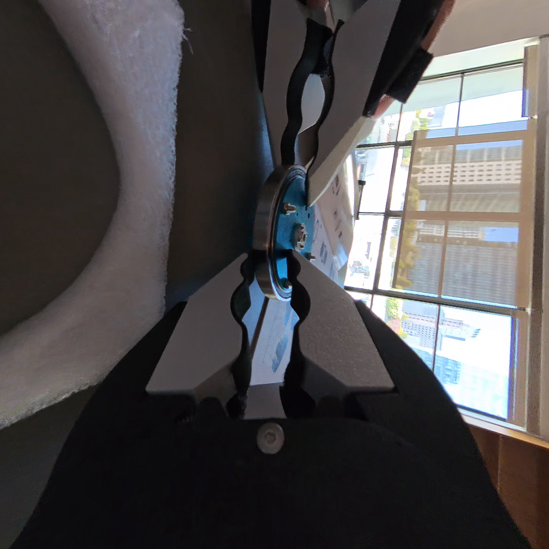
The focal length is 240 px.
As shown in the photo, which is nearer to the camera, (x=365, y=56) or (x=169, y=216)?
(x=169, y=216)

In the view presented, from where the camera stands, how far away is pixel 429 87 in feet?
12.582

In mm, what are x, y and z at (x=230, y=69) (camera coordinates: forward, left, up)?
(121, 22, 105)

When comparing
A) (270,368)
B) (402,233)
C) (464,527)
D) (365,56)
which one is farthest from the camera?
(402,233)

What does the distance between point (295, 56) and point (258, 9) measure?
0.103 feet

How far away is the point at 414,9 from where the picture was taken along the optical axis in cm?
9.6

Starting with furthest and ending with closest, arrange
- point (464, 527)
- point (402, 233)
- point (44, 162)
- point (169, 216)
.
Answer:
1. point (402, 233)
2. point (169, 216)
3. point (44, 162)
4. point (464, 527)

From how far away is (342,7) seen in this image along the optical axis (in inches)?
4.93

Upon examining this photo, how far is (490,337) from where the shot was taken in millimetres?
2720

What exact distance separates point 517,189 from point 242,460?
4.313m

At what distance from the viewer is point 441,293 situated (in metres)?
3.022

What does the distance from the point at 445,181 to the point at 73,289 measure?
4.268 m

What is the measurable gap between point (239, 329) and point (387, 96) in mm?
155

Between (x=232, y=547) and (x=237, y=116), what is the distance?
162 mm

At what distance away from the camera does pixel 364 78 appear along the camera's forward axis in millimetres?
115

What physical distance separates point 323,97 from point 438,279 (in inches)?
140.68

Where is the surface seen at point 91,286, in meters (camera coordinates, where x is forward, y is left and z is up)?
(0.067, 0.052, -0.004)

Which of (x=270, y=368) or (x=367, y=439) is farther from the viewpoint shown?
(x=270, y=368)

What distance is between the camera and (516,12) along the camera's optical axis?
326.2 cm

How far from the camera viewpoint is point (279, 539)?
0.038 metres

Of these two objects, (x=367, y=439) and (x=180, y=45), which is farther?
(x=180, y=45)

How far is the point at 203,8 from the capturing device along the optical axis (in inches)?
3.97

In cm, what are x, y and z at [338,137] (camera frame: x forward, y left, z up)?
(13.2, -3.6, 7.7)
